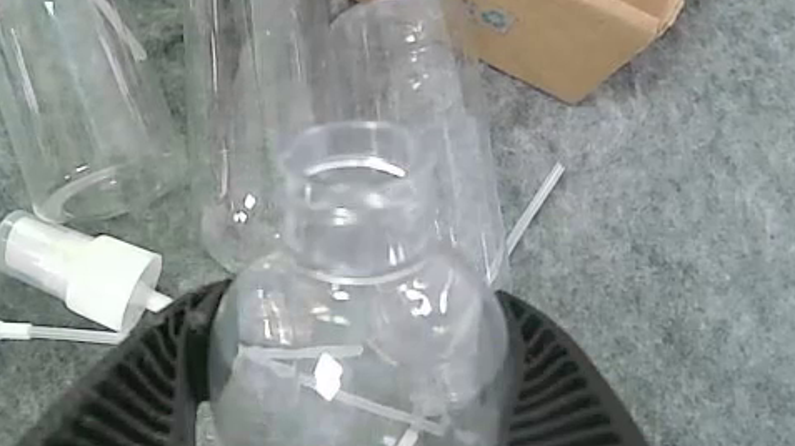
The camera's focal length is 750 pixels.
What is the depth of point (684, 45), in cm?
25.9
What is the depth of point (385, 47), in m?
0.22
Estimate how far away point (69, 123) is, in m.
0.23
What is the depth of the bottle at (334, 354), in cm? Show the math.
True span ≈ 4.6 cm
Edges: (210, 354), (505, 354)
Span in pixels = 505 - 210 = 295 px
Distance from the camera = focal length × true span / span in pixels = 750 × 4.6 / 295 = 11.7 cm
